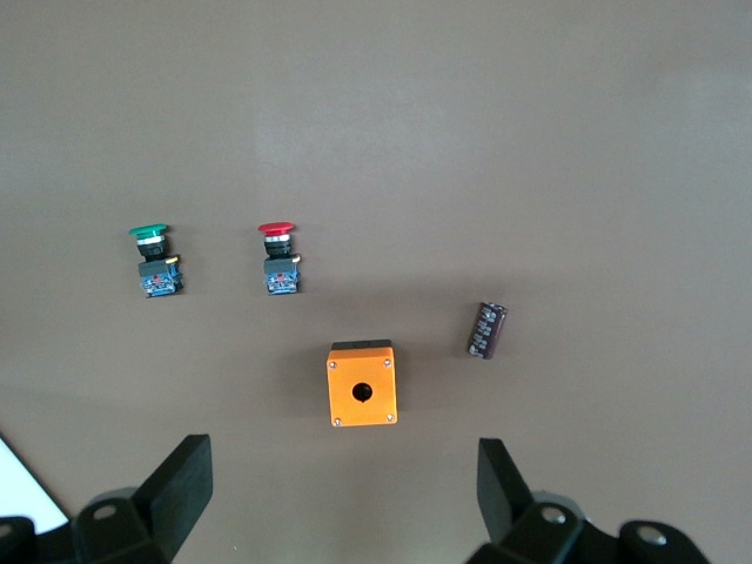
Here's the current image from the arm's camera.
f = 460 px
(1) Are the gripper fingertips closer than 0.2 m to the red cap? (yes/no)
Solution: no
